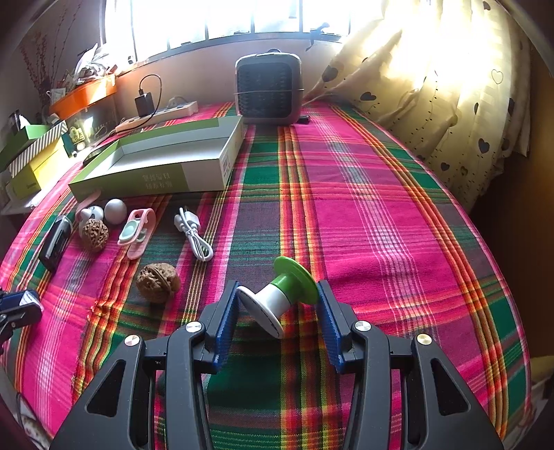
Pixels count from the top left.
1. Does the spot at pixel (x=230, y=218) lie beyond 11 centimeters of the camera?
Yes
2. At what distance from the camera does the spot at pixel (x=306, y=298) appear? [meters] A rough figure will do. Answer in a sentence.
In this image, the depth of the spot at pixel (x=306, y=298) is roughly 0.11 meters.
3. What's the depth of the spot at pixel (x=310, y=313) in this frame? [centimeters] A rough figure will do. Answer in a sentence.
The camera sees the spot at pixel (x=310, y=313) at a depth of 12 centimeters.
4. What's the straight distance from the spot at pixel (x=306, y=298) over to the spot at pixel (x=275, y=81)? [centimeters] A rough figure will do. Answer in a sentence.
Measured in 3D, the distance from the spot at pixel (x=306, y=298) to the spot at pixel (x=275, y=81) is 32 centimeters.
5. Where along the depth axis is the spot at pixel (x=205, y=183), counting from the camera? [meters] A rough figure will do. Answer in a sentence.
Relative to the camera, the spot at pixel (x=205, y=183) sits at a depth of 0.20 meters.
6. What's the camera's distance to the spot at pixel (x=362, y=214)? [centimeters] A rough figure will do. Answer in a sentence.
Seen from the camera, the spot at pixel (x=362, y=214) lies at a depth of 18 centimeters.
